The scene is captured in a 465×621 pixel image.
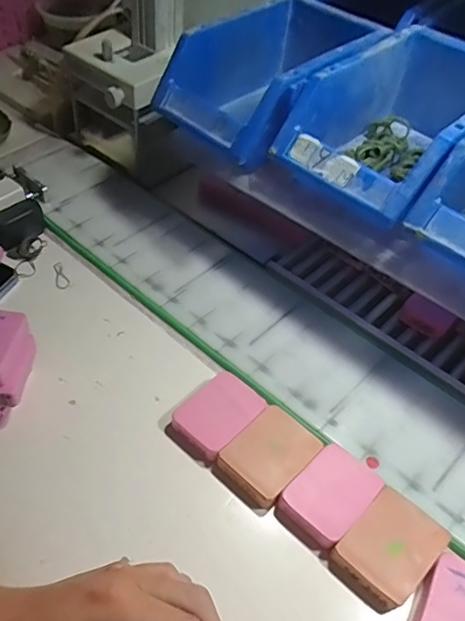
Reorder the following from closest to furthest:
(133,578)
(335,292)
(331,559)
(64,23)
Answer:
(133,578) < (331,559) < (335,292) < (64,23)

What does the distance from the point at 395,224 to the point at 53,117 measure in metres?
0.538

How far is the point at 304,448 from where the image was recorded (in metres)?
0.393

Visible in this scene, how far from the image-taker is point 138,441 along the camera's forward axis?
39.7 cm

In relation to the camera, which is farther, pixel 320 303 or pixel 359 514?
pixel 320 303

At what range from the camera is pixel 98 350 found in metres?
0.456

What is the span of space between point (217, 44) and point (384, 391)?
0.346 m

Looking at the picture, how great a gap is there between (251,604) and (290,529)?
6.2 cm

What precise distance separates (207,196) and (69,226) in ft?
0.558

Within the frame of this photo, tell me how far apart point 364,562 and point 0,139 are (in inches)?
26.51

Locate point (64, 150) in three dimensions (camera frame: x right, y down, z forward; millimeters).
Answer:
(-220, -201, 657)

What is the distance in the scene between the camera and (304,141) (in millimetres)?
431

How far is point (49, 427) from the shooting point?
39.6 centimetres

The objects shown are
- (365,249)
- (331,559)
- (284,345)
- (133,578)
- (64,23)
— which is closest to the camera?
(133,578)

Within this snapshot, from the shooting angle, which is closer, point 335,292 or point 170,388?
point 170,388

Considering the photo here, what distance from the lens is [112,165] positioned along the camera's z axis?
64.1cm

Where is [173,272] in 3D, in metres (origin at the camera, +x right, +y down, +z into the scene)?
(-0.064, -0.036, 0.523)

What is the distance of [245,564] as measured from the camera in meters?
0.344

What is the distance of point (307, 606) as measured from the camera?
33.1cm

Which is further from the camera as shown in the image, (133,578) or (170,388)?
(170,388)

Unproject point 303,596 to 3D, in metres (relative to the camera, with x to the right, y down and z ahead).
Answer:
(0.049, 0.200, 0.336)

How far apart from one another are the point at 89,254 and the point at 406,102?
343mm

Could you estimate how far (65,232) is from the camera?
1.796ft
